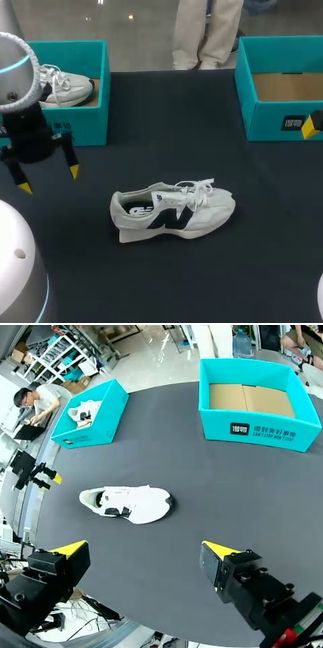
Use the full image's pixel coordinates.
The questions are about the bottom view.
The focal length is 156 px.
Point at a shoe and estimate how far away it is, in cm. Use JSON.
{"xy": [128, 504], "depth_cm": 46.3}
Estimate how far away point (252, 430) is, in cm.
33.6
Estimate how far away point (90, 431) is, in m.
0.581
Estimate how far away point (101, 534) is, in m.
0.547
